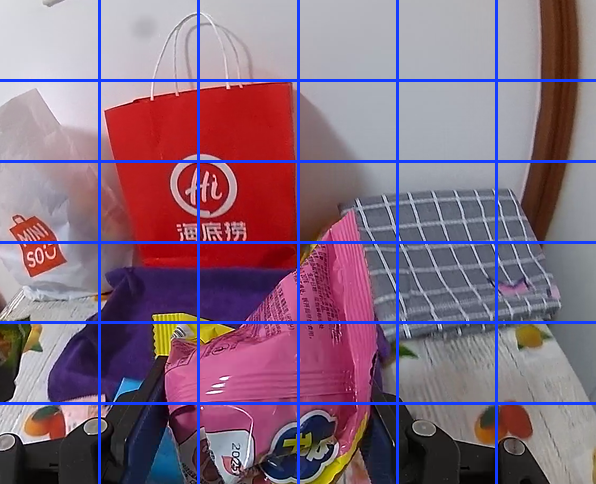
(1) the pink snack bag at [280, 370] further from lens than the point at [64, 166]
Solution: No
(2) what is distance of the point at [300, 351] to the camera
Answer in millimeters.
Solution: That's 82 mm.
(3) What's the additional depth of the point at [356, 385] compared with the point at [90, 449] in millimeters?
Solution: Around 31 mm deeper.
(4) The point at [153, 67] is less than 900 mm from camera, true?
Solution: Yes
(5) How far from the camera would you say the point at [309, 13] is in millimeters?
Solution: The depth is 375 mm.
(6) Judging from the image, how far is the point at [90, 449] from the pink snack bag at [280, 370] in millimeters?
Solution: Somewhere around 53 mm.
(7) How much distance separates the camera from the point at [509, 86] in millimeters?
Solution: The point at [509, 86] sits about 427 mm away.
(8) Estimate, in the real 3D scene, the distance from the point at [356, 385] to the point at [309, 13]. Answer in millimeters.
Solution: roughly 463 mm
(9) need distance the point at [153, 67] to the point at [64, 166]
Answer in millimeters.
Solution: I'd say 190 mm.
